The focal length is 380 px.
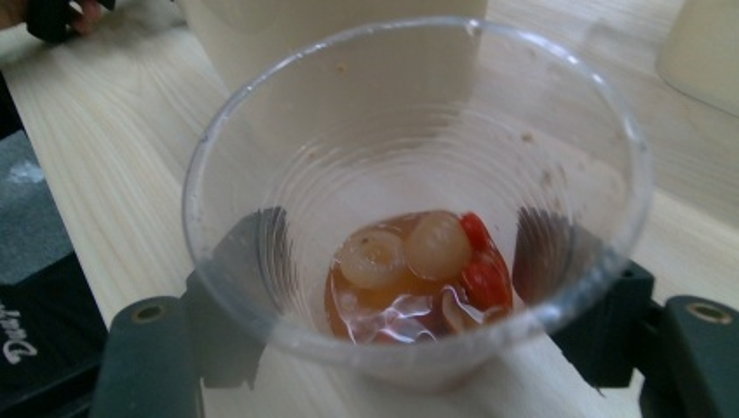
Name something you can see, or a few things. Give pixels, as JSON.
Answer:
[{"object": "clear cup", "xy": [419, 190]}]

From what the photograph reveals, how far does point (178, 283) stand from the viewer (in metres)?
0.176
